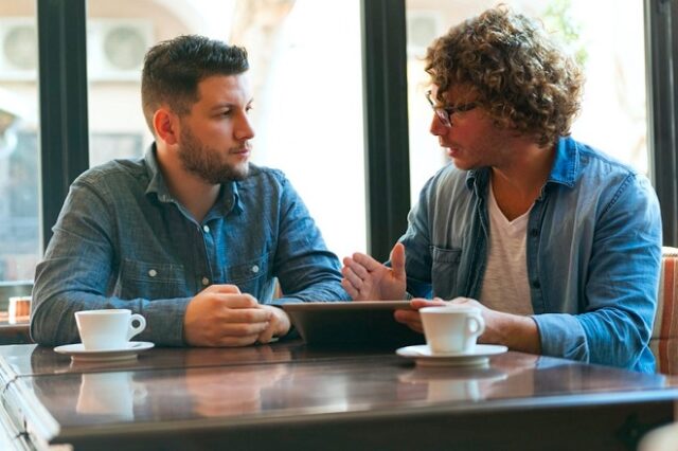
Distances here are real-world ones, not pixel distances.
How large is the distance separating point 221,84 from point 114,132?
840 millimetres

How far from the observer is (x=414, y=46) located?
3412 millimetres

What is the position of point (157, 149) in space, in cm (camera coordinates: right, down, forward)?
(-44, -18, 241)

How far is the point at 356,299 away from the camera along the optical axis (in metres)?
2.07

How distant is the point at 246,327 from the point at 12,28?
1634 mm

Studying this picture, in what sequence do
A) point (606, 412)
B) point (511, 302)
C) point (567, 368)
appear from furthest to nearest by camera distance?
point (511, 302) → point (567, 368) → point (606, 412)

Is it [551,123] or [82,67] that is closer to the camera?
[551,123]

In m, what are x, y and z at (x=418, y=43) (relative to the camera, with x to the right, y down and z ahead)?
(0.27, -0.62, 3.42)

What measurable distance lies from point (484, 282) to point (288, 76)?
1374mm

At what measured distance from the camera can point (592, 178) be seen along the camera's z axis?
80.2 inches

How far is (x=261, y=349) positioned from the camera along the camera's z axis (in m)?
1.72

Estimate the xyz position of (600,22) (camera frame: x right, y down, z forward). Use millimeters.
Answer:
(953, -740, 3662)

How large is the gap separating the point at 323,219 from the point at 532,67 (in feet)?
4.26

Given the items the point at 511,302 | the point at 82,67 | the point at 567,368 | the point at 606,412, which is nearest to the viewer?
the point at 606,412

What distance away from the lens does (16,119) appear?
2992 mm

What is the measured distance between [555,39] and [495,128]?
0.94ft

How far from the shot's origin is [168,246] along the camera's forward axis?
2.21 m

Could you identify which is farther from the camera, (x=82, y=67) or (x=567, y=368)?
(x=82, y=67)

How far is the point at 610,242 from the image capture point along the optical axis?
1.95 meters

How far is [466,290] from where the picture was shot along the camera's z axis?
7.24 feet

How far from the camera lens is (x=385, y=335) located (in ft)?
5.62

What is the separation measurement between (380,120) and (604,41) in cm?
96

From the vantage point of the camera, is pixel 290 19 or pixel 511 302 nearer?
pixel 511 302
